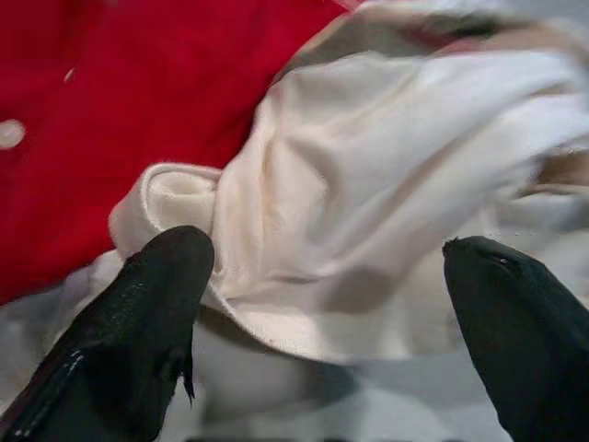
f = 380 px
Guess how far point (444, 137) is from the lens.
Roughly 11.8 centimetres.

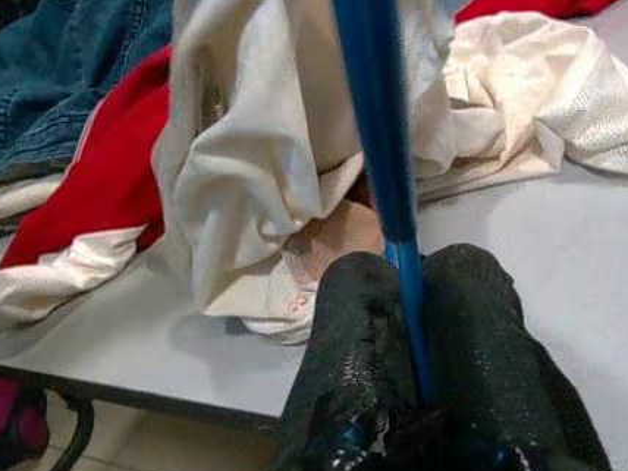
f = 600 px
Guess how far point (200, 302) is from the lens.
Roughly 27.0 centimetres.

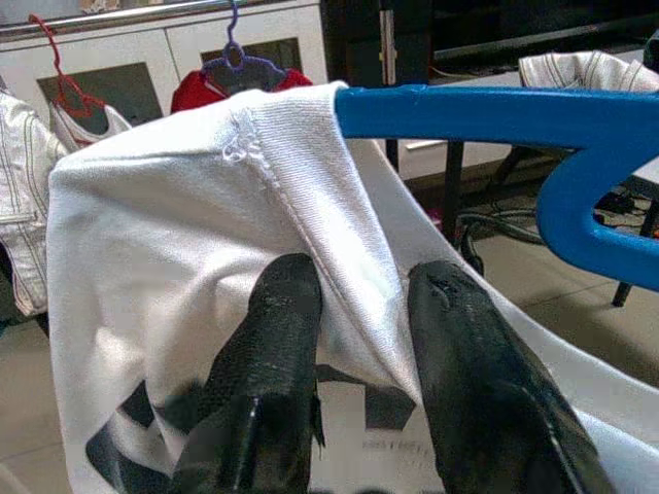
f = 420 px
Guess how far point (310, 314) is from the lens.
Roughly 7.6 centimetres.

